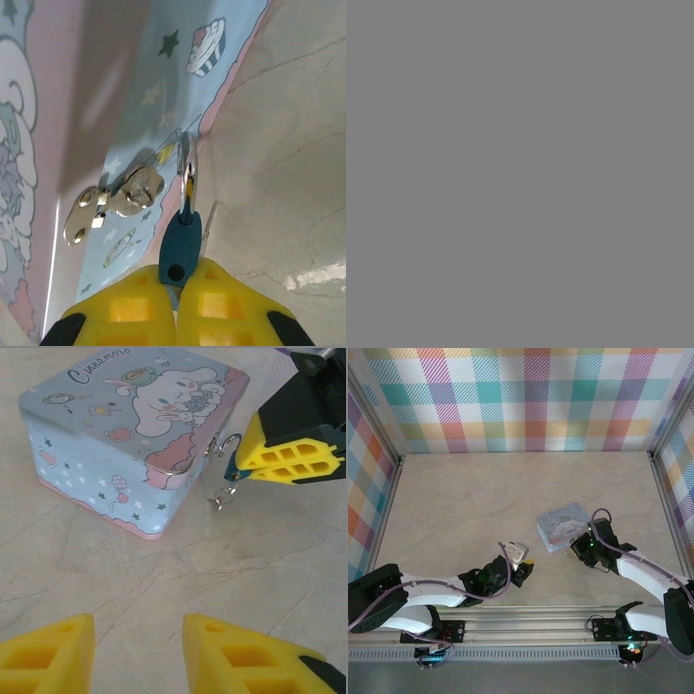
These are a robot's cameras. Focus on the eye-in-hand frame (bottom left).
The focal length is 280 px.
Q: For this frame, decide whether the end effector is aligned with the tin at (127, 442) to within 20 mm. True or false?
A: False.
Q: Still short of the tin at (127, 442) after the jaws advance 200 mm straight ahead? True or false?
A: False.
